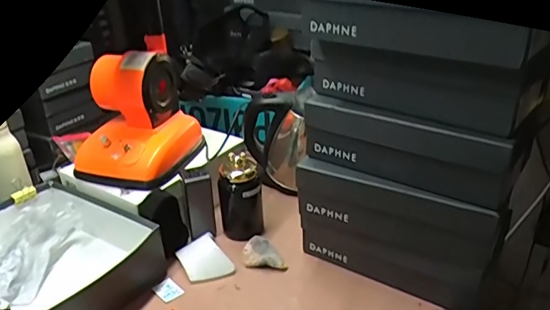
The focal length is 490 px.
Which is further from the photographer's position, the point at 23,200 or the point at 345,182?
the point at 23,200

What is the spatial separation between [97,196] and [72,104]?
1.179 ft

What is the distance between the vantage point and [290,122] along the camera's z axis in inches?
35.82

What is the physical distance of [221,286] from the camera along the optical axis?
0.792 metres

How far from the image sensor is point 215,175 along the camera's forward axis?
0.852 metres

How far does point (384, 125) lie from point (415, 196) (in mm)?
106

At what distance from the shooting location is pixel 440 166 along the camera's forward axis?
643 mm

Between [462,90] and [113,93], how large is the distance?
58.9 centimetres

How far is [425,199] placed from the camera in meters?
0.667

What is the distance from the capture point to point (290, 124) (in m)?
0.921

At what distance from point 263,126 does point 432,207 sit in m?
0.527

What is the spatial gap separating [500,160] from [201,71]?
706mm

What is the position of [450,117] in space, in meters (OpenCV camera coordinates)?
(0.249, -0.054, 0.691)

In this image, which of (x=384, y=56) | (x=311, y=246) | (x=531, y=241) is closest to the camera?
(x=384, y=56)

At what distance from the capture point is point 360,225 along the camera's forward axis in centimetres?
74.0

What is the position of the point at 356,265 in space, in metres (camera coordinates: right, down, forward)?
(0.134, 0.181, 0.793)

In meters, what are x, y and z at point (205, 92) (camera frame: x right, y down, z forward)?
(-0.162, -0.145, 1.132)

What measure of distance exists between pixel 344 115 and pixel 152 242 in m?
0.365

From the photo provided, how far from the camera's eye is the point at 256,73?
3.710 ft

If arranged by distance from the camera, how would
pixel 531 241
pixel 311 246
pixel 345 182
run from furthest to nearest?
pixel 531 241 → pixel 311 246 → pixel 345 182

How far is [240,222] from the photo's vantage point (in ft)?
2.944

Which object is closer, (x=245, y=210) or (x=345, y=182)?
(x=345, y=182)

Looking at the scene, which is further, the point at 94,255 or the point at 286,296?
the point at 94,255
